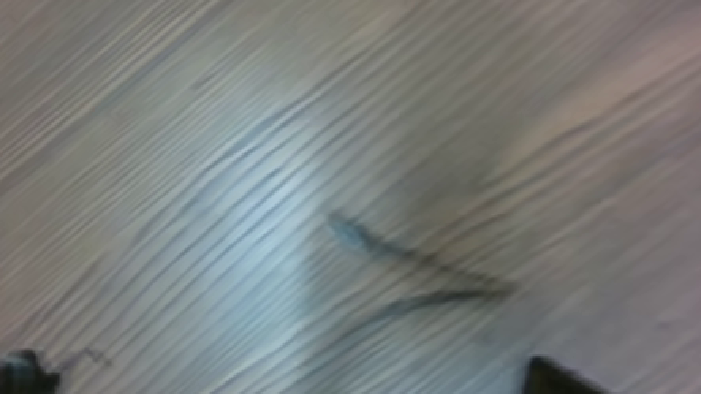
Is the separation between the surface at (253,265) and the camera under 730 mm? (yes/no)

Yes.

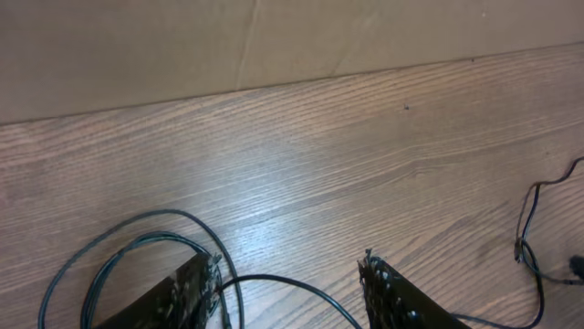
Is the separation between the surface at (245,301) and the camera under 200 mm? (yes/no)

No.

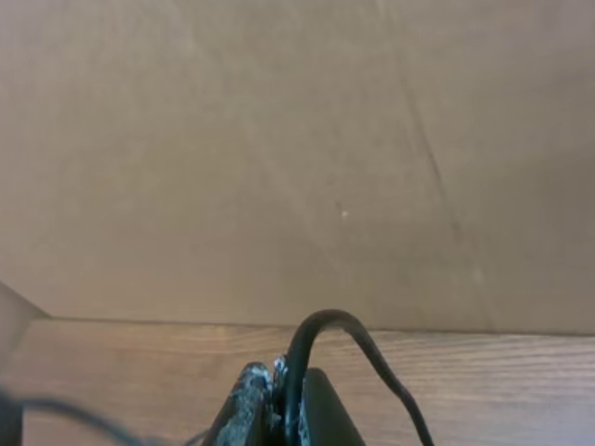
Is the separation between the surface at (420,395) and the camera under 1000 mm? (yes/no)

Yes.

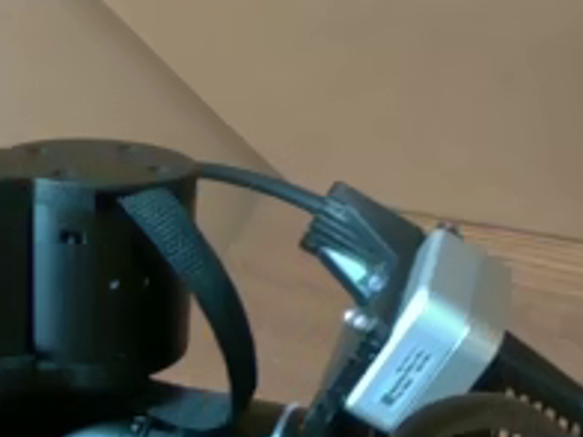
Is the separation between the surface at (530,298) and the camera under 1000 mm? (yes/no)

Yes.

